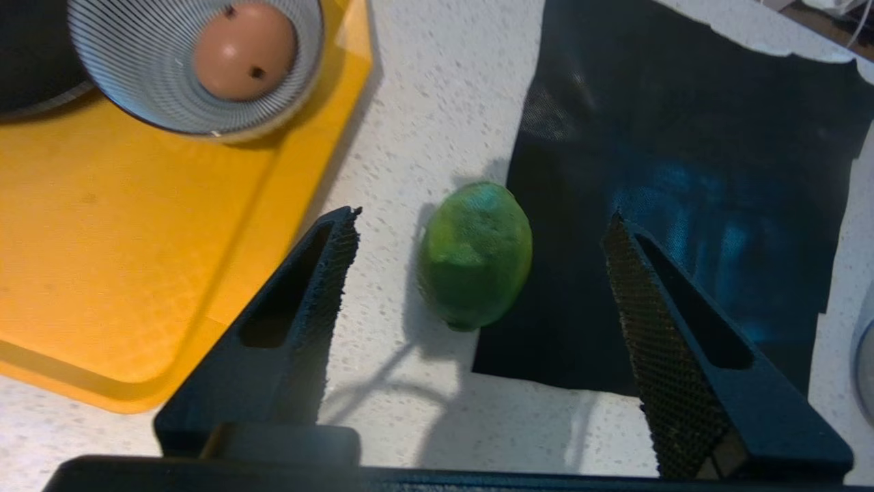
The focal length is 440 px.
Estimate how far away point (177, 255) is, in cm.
24.8
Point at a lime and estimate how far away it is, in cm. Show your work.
Pixel: (476, 254)
Endpoints: (428, 303), (522, 208)
Size in the image = √((522 − 428)² + (303 − 208)²) = 134 px
Real size ≈ 6.8 cm
Depth = focal length × real size / size in the image = 440 × 6.8 / 134 = 22.3 cm
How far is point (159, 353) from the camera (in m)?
0.242
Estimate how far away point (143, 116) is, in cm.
19.7
